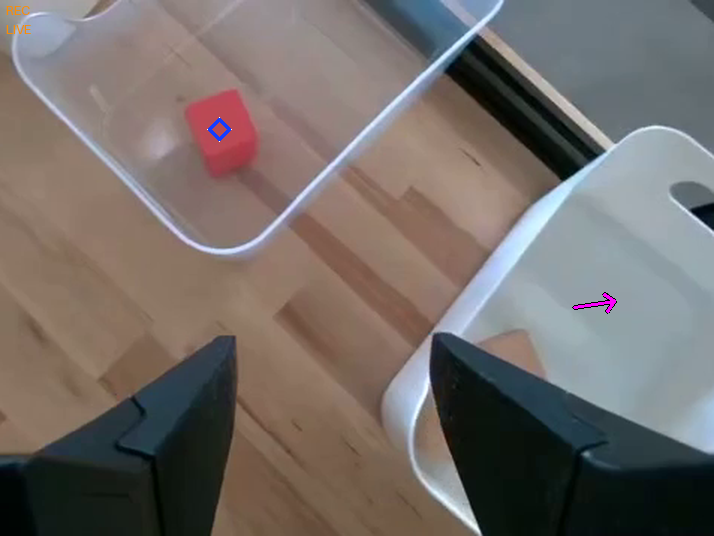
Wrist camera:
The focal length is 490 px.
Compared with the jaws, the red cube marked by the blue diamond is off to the left.
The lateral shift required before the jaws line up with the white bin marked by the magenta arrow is 181 mm right.
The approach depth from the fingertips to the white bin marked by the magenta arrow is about 166 mm.
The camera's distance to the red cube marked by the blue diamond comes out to 253 mm.
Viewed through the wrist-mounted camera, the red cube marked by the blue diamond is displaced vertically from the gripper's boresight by 36 mm up.
